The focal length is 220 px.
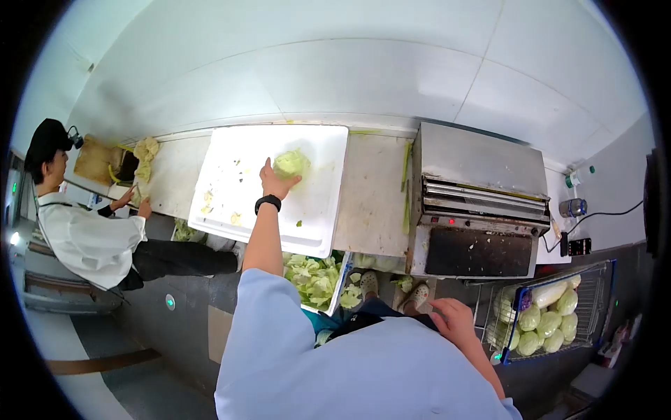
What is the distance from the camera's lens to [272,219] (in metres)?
0.511

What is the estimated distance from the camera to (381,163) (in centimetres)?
73.7

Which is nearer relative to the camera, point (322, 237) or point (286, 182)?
point (286, 182)

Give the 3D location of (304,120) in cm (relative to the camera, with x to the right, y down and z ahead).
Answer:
(-11.1, -31.0, 75.2)

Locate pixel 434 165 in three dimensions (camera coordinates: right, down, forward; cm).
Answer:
(27.1, -10.4, 53.0)

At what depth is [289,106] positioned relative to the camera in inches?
27.26

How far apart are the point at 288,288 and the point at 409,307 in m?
1.120

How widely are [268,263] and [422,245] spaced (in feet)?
1.319

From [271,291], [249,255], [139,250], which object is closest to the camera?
[271,291]

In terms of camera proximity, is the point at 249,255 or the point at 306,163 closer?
the point at 249,255

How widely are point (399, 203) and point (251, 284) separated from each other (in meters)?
0.529

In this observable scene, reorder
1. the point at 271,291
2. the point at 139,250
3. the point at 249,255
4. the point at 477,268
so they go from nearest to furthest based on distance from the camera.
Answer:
the point at 271,291 < the point at 249,255 < the point at 477,268 < the point at 139,250

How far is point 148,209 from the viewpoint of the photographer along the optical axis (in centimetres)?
81.9

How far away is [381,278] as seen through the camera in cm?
138.4

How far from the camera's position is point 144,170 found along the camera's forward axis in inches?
36.00

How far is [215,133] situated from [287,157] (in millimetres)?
451

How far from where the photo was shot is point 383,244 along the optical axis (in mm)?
675

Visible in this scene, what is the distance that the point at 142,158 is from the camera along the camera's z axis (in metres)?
0.938

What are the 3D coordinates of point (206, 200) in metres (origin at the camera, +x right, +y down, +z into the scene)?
(-0.515, -0.014, 0.764)

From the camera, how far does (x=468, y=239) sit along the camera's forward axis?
51.6 cm

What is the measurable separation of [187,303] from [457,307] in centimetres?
226.3

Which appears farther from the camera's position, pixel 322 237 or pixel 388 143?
pixel 388 143

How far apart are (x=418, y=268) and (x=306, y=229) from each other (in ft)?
1.207
